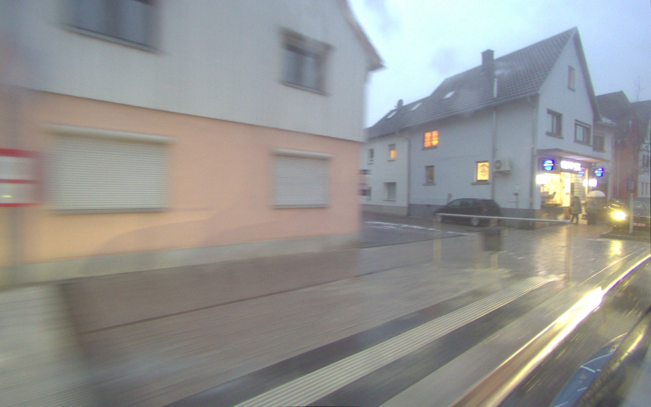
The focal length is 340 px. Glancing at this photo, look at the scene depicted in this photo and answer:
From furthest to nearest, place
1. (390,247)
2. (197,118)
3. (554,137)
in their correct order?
1. (554,137)
2. (390,247)
3. (197,118)

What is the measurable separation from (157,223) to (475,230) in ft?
43.8

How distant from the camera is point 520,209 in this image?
17.4 metres

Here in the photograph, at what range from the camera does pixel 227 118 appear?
681 centimetres

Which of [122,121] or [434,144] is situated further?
[434,144]

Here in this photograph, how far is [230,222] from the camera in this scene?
6944 millimetres

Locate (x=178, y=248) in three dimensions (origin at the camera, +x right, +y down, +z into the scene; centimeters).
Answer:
(-266, 87, 627)

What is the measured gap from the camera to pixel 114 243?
18.6ft

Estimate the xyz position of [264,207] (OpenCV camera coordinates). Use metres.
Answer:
(-1.25, 0.16, 7.48)

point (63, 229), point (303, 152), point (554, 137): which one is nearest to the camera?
point (63, 229)

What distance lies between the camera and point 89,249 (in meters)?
5.41

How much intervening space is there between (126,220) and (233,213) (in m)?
1.97

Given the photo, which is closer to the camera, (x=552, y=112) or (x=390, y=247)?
(x=390, y=247)

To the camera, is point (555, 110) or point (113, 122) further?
point (555, 110)

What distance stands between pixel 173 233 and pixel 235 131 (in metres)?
2.29

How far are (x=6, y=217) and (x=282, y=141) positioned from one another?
191 inches

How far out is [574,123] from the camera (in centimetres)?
1913

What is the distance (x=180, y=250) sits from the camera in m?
6.28

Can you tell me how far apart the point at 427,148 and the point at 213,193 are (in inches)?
775

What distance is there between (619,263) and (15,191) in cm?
1185

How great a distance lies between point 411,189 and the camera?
82.3ft

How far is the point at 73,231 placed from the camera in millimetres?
5280

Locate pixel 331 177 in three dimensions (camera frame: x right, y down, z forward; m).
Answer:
(0.26, -0.54, 8.71)
